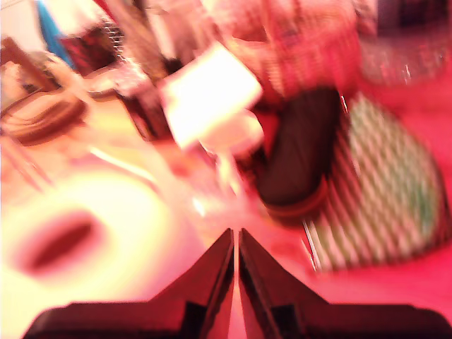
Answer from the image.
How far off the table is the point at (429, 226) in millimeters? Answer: 40
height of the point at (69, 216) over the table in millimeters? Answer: 0
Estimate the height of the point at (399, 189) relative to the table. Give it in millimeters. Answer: 34
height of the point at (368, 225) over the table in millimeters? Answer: 24
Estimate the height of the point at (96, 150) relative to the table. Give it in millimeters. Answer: 0
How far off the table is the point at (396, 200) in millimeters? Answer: 29
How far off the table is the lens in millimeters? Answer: 320
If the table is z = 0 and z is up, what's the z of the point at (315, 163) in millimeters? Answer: 63
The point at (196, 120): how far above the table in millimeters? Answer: 69
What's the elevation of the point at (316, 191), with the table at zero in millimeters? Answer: 53
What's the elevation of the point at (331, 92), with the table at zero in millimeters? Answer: 68
